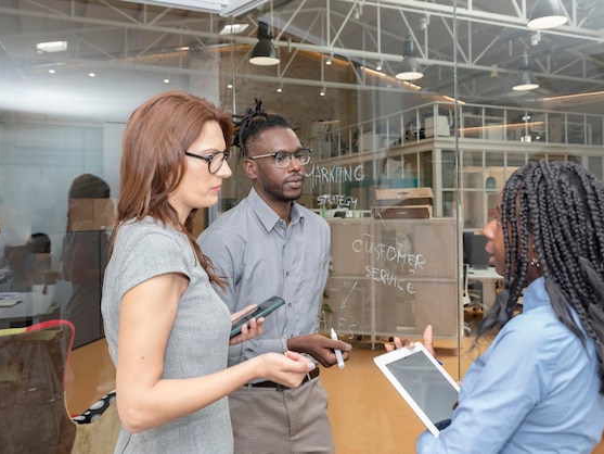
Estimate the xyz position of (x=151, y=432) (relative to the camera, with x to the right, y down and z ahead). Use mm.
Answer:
(-339, 462, 1272)

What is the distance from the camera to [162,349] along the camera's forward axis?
1.13 metres

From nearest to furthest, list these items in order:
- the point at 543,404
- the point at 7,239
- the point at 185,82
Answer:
the point at 543,404 < the point at 7,239 < the point at 185,82

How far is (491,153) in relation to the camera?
10.5 ft

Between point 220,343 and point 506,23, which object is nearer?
point 220,343

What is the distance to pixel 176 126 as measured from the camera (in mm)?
1333

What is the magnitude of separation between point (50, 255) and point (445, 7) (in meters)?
3.04

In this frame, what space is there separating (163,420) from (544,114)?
103 inches

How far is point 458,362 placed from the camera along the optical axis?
347 centimetres

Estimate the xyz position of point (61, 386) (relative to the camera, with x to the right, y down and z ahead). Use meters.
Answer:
(-1.36, 0.90, 3.20)

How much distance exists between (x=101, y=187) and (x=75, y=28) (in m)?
1.15

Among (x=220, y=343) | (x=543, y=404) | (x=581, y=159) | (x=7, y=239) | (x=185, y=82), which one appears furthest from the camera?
(x=185, y=82)

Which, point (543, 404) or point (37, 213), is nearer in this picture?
point (543, 404)

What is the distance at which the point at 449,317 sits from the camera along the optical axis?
12.0 ft

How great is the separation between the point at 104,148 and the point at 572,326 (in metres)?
3.77

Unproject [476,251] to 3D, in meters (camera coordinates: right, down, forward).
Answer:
(0.97, 0.14, 3.14)

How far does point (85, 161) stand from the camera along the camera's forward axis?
13.4 ft

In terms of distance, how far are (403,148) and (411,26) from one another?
764 mm

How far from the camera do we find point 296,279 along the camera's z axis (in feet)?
7.41

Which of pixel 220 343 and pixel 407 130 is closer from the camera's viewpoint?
pixel 220 343

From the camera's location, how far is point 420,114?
3.60 meters

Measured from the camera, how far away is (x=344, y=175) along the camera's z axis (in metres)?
4.07

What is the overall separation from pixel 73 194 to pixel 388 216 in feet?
7.30
